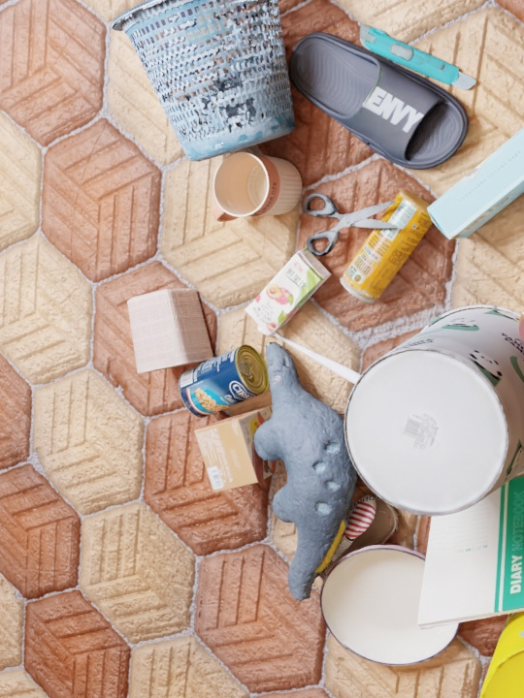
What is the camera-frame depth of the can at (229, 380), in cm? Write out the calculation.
Opposite edges: (181, 399), (265, 363)
Physical span across the view ≈ 13.1 cm
Apparent span = sqrt((265 - 181)^2 + (399 - 363)^2) = 91 px
Focal length ≈ 890 px
Depth = focal length * physical span / apparent span = 890 * 13.1 / 91 = 128.1 cm
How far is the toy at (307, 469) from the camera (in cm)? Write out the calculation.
Opposite edges: (271, 342), (323, 558)
Physical span across the view ≈ 29.9 cm
Apparent span = sqrt((323 - 271)^2 + (558 - 342)^2) = 222 px
Depth = focal length * physical span / apparent span = 890 * 29.9 / 222 = 119.9 cm
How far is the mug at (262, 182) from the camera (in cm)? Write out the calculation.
Opposite edges: (212, 186), (302, 186)
Physical span across the view ≈ 12.0 cm
Apparent span = 302 - 212 = 90 px
Depth = focal length * physical span / apparent span = 890 * 12.0 / 90 = 118.7 cm
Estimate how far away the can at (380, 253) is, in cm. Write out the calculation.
Opposite edges: (422, 199), (353, 296)
Physical span across the view ≈ 15.3 cm
Apparent span = sqrt((422 - 353)^2 + (296 - 199)^2) = 119 px
Depth = focal length * physical span / apparent span = 890 * 15.3 / 119 = 114.4 cm
